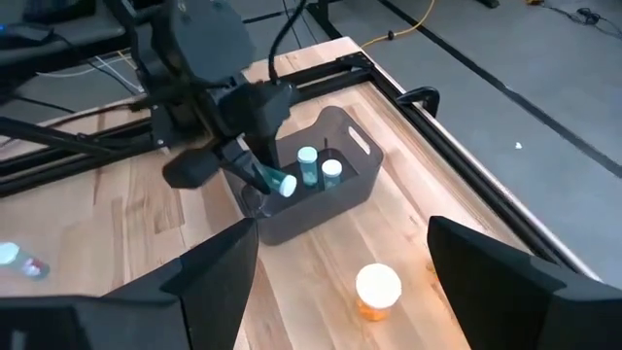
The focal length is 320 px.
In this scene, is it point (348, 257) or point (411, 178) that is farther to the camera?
point (411, 178)

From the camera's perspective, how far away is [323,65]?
654 millimetres

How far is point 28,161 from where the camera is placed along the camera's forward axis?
0.52 m

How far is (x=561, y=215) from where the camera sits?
4.478 ft

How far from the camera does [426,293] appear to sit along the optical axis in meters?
0.37

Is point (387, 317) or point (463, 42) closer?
point (387, 317)

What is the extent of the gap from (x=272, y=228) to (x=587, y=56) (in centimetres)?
263.9

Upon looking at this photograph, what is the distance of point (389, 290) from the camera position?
31.6cm

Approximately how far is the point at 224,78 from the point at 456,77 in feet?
6.79

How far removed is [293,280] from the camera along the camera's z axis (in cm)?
39.1

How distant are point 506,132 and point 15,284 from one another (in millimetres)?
1931

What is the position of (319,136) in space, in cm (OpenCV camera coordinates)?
(0.1, -6.1, 50.4)

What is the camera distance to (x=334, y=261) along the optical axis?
0.40 meters

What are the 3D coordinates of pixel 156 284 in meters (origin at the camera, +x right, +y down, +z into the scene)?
(-0.032, 0.022, 0.061)

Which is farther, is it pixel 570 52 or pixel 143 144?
pixel 570 52

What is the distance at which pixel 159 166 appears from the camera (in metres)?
0.53

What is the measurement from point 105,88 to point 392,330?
2.38m

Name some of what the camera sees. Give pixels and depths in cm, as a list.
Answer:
- held bottle (274, 182): 35.1 cm
